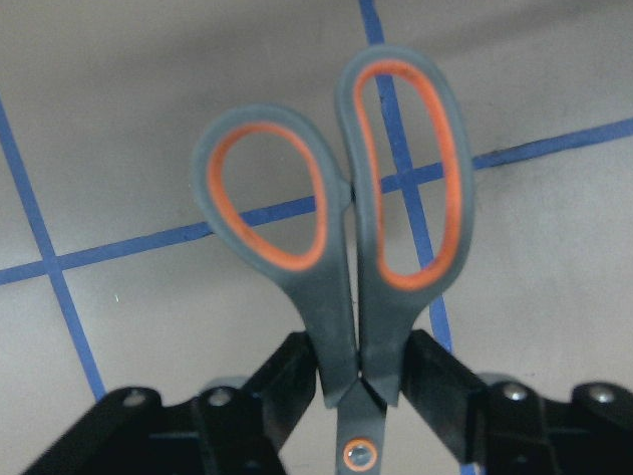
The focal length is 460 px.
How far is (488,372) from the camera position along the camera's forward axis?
0.29 metres

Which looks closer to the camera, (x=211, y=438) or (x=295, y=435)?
(x=211, y=438)

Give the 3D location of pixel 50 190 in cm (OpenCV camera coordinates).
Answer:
(-16.8, -3.0, 29.5)

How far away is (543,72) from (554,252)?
0.11 metres

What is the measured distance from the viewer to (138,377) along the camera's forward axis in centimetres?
30.9

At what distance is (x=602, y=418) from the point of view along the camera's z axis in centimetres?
9.5

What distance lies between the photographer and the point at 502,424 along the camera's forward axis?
0.09 metres

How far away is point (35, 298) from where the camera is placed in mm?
308

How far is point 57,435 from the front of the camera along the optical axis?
31.9 cm

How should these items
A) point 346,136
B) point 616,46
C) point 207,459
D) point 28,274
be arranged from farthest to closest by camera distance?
point 28,274 → point 616,46 → point 346,136 → point 207,459

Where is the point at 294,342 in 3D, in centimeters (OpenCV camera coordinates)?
(-0.6, 3.0, 13.3)

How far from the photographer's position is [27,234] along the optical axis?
0.996 feet

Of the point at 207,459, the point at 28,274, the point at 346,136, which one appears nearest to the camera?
the point at 207,459

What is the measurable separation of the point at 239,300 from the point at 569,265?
0.21m

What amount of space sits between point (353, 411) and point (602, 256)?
8.95 inches

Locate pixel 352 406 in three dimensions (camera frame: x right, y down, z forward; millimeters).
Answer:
(11, 49, 136)

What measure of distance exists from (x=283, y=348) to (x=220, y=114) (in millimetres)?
195

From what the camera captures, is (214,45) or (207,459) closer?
(207,459)

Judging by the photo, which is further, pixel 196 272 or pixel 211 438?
pixel 196 272

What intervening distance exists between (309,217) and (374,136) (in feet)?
0.21

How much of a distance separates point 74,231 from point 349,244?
177mm

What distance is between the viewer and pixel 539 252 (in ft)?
0.94

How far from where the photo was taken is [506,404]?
9.8 centimetres
